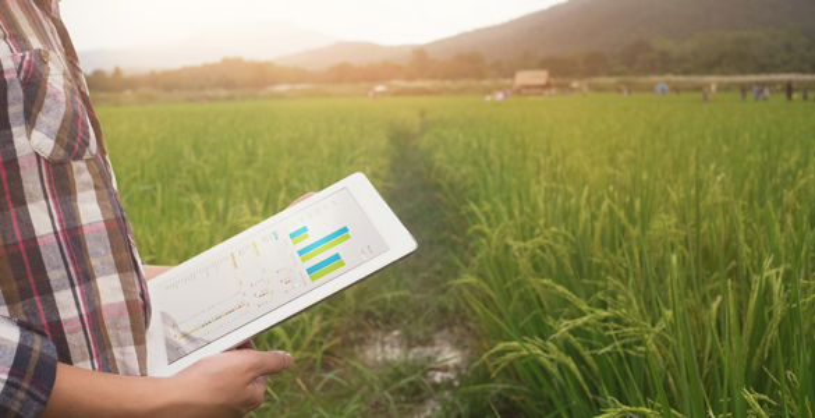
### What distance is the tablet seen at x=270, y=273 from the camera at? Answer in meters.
0.487 m

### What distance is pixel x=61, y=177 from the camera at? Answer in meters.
0.375 m

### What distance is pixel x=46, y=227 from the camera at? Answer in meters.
0.365 m

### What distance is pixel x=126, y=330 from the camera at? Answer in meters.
0.400 m

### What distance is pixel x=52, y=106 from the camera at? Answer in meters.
0.374 m

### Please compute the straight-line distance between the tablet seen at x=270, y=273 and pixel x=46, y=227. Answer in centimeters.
17.0 cm

